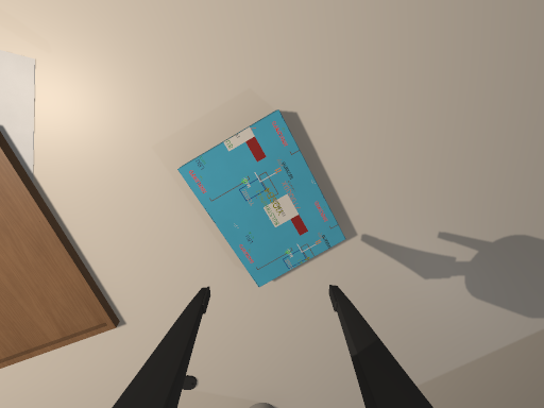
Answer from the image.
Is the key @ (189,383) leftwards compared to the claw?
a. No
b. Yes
b
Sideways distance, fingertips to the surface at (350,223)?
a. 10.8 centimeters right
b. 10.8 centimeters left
a
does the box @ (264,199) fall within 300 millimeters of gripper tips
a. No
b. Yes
b
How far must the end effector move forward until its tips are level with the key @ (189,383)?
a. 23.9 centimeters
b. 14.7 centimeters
b
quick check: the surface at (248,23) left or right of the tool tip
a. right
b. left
b
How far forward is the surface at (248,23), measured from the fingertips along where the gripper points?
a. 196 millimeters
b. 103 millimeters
a
